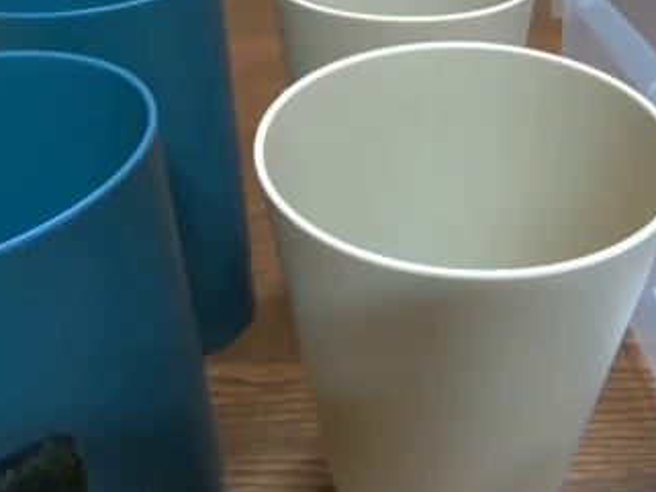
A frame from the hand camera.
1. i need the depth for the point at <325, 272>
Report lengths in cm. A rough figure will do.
12cm
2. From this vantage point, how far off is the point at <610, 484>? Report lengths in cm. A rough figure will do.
25cm
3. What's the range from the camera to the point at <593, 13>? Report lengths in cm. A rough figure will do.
28cm
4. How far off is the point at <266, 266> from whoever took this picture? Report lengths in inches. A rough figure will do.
14in
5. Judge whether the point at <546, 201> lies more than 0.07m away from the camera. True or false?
true
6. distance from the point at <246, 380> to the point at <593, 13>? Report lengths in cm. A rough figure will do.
22cm
